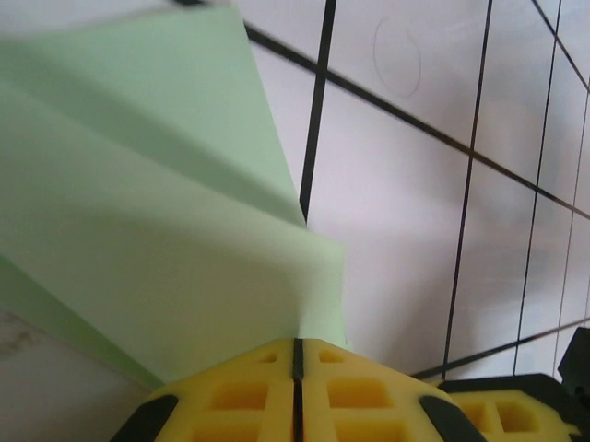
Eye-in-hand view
(1) Where do I need to move, side to side and up and down, to be pointing at the folded green paper @ [166, 230]? Give it in cm.
Solution: left: 2.8, up: 3.7
